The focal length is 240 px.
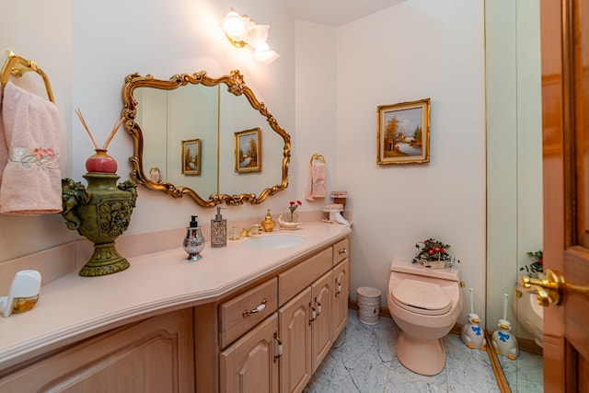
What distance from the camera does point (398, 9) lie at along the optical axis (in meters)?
2.05

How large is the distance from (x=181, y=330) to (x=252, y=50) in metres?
1.72

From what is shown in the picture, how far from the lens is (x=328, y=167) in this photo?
2289mm

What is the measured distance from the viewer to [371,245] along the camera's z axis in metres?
2.19

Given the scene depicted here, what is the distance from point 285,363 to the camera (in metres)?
1.06

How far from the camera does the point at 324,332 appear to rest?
142 centimetres

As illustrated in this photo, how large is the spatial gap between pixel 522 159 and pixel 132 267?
1.94 meters

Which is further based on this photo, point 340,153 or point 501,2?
point 340,153

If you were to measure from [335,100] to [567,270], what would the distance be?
2.17m

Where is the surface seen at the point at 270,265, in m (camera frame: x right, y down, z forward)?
(-0.09, 0.27, 0.91)

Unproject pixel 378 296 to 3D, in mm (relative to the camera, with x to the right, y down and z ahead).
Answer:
(727, 866, 2051)

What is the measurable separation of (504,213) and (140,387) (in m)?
2.02

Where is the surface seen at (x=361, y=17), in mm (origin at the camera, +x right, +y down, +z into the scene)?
(613, -1649, 2184)

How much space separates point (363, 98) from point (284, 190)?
1135 millimetres

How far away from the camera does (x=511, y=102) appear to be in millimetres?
1411

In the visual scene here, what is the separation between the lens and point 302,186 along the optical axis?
85.4 inches

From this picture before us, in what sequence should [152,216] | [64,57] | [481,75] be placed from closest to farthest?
[64,57], [152,216], [481,75]

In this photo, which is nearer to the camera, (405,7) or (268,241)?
(268,241)

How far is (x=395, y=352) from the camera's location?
65.8 inches

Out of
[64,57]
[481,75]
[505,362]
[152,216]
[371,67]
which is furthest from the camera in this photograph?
[371,67]

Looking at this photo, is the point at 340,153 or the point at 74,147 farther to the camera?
the point at 340,153

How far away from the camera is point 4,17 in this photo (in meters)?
0.65

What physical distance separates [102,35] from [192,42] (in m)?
0.45
